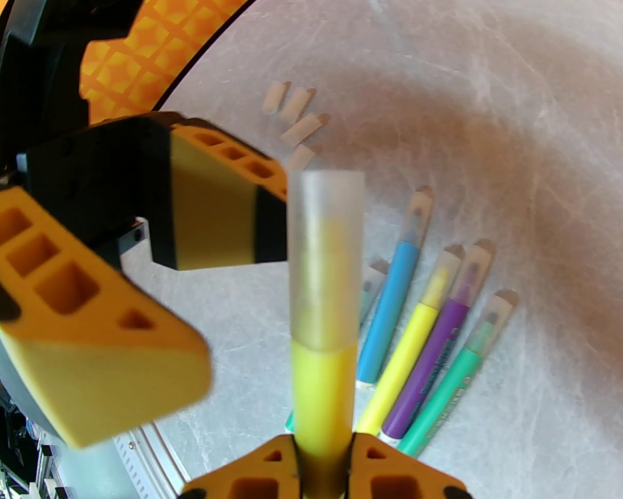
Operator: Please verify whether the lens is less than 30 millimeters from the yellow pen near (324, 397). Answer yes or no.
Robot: No.
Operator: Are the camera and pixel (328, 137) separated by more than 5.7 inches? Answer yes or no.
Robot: Yes.
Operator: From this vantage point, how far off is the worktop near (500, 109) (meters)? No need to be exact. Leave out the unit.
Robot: 0.22
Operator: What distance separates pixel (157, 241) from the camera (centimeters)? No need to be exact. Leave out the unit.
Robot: 13
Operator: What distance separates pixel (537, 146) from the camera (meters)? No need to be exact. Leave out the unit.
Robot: 0.20
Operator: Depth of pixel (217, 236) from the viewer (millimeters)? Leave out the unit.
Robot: 122
